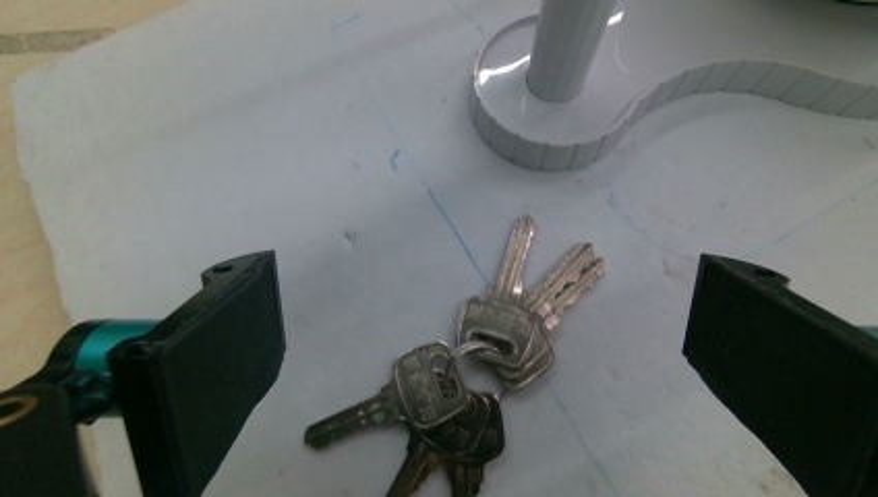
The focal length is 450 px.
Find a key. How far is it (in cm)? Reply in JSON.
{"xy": [421, 398], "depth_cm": 13.4}
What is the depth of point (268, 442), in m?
0.134
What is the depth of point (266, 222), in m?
0.157
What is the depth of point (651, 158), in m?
0.159
